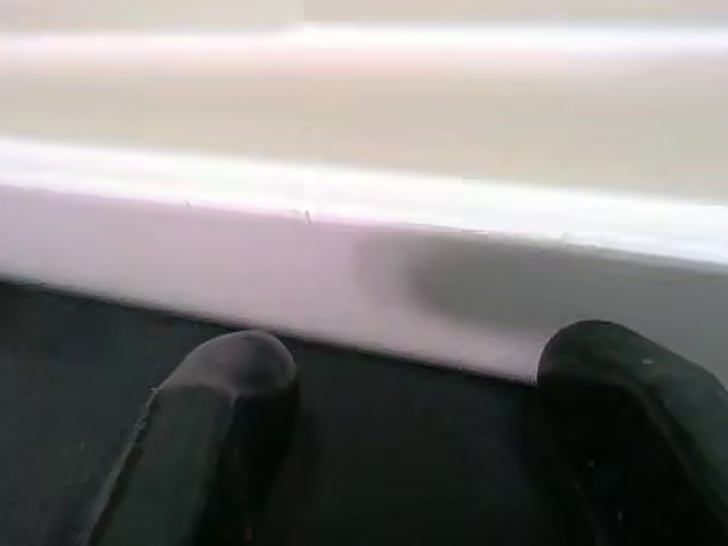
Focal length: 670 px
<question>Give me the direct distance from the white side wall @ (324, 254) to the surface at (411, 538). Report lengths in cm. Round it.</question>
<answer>4 centimetres</answer>
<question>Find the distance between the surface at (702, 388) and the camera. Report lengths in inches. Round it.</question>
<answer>3 inches</answer>
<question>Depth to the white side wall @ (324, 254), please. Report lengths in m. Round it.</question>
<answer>0.10 metres</answer>
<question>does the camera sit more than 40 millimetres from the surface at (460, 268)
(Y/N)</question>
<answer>Y</answer>
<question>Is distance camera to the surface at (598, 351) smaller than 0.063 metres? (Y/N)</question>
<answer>N</answer>
